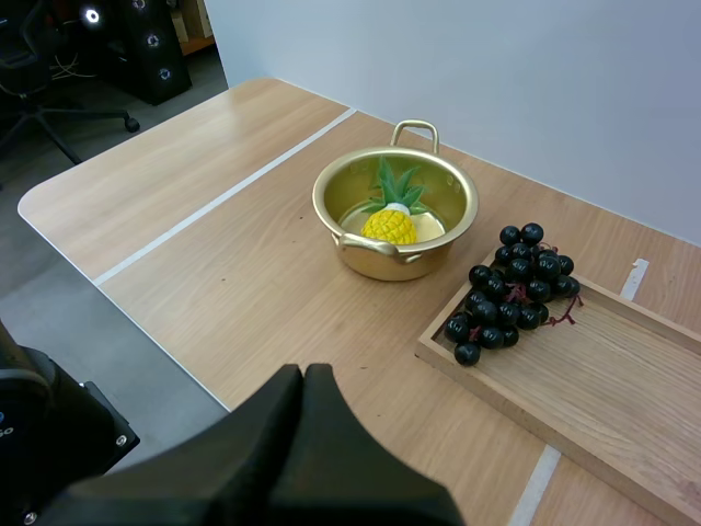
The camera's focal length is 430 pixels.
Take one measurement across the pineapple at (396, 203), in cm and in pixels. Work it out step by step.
True size: about 5.7 cm
Edges: (376, 197), (422, 211)
Size in pixels = sqrt((422 - 376)^2 + (211 - 197)^2) = 48 px
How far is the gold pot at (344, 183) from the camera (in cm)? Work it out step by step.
True size: about 15.7 cm
Edges: (365, 148), (435, 269)
Size in pixels = sqrt((435 - 365)^2 + (269 - 148)^2) = 140 px
Distance = focal length * true size / size in pixels = 430 * 15.7 / 140 = 48.2 cm
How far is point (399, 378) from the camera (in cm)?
37.2
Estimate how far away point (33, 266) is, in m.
1.414
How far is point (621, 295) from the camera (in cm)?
42.6
